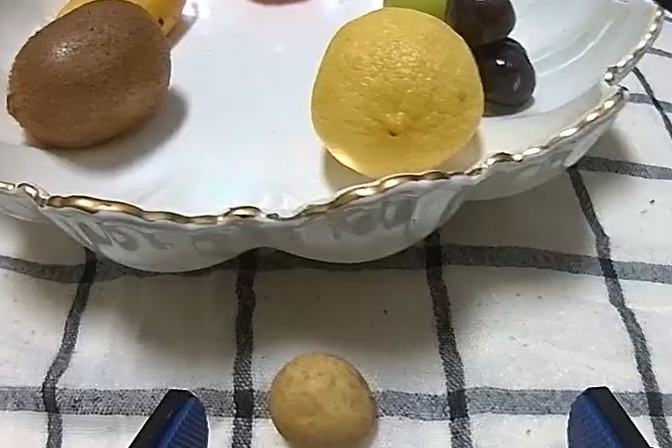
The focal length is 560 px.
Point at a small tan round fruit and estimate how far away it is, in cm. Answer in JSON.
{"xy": [321, 404], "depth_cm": 13.2}
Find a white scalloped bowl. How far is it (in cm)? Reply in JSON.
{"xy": [288, 218], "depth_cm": 11.4}
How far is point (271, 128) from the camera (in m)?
0.21
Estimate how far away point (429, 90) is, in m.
0.15
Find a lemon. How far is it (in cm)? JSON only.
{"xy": [397, 91], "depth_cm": 15.3}
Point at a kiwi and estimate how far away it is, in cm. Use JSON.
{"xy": [90, 74], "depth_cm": 16.6}
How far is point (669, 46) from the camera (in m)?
0.28
